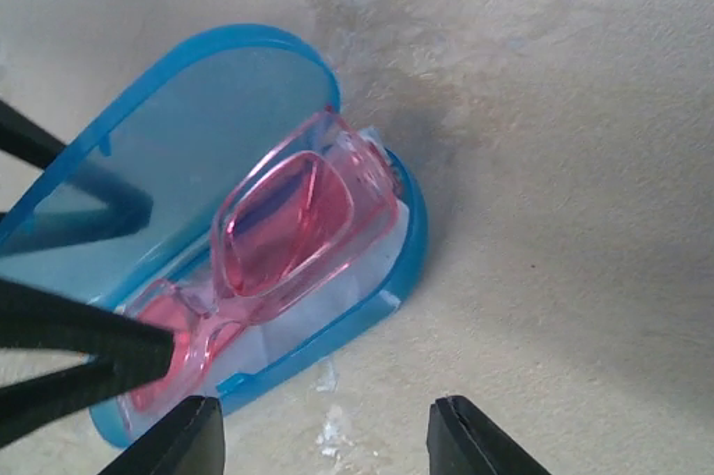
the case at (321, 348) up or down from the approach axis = down
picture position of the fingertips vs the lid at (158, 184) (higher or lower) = lower
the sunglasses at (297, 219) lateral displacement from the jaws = 0.010 metres to the left
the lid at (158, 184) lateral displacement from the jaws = 0.054 metres to the left
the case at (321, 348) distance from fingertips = 0.091 metres
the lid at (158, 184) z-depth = 0.171 metres
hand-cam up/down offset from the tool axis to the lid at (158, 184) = 0.012 metres up
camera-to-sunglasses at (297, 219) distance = 0.169 metres
